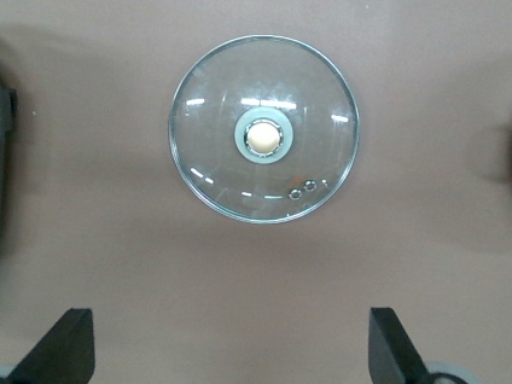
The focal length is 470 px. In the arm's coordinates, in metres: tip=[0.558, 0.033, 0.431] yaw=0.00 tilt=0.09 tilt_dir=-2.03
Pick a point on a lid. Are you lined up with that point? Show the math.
Lid: pixel (265, 121)
Spot straight below the gripper: (266, 137)
Offset right in the image ≈ -0.002 m
Offset up in the image ≈ 0.017 m
Image right, in the arm's axes = (cos(yaw), sin(yaw)) = (cos(0.00), sin(0.00)) = (1.000, 0.000)
Image up, in the arm's axes = (-sin(yaw), cos(yaw)) = (0.000, 1.000)
Move = offset right · image right + offset up · image up = -0.002 · (1.000, 0.000) + 0.017 · (0.000, 1.000) = (-0.002, 0.017) m
Goal = tip + move = (0.558, 0.033) + (-0.002, 0.017) = (0.556, 0.050) m
Length of the move = √((-0.002)² + 0.017²) = 0.017 m
Lined up (within 0.02 m)? 0.017 < 0.02, so yes
